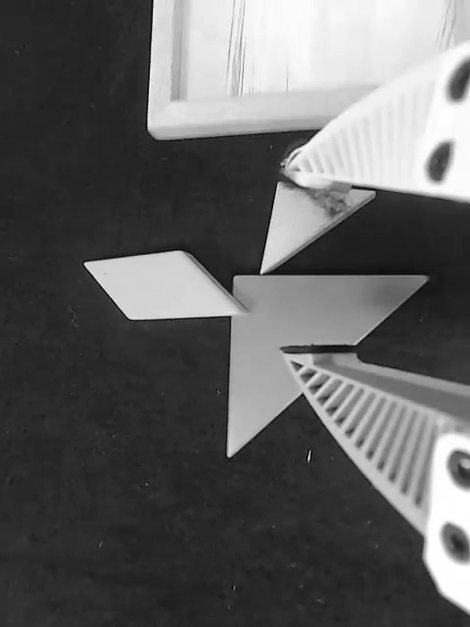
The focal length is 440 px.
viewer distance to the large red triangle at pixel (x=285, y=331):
6.5 in
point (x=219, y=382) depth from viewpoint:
7.0 in
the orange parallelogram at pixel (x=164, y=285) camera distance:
6.9 in
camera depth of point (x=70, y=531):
7.7 in
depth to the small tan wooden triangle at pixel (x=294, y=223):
6.5 in
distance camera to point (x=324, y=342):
6.4 in
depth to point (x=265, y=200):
6.7 in
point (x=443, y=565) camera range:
2.7 in
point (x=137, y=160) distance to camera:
7.4 in
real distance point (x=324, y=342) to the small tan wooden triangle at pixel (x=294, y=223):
1.8 in
